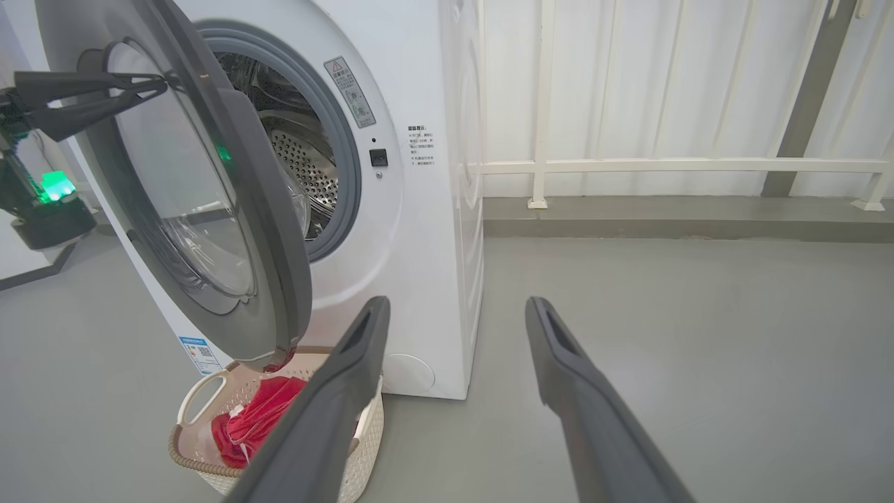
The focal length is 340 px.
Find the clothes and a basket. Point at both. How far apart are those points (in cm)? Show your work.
Clothes: pixel (258, 412), depth ≈ 50.0 cm
Basket: pixel (189, 455), depth ≈ 51.1 cm
Difference in the image plane ≈ 13.7 cm
Depth difference = 51.1 − 50.0 = 1.1 cm
Distance = √(difference in the image plane² + depth difference²) = √(13.7² + 1.1²) = 13.7 cm
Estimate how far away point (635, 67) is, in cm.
117.4
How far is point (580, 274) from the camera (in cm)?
107.3
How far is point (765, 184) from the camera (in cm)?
133.4
